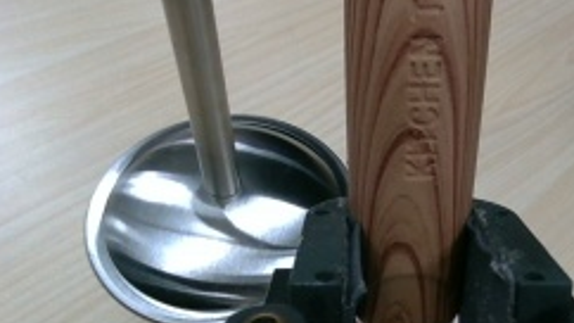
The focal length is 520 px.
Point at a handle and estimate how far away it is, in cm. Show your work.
Location: (421, 98)
Endpoints: (347, 133), (477, 133)
Size in the image = 477 - 347 = 130 px
True size ~ 2.3 cm
Distance = focal length * true size / size in the image = 520 * 2.3 / 130 = 9.2 cm
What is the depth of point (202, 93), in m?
0.23
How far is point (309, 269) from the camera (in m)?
0.08
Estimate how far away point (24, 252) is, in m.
0.26
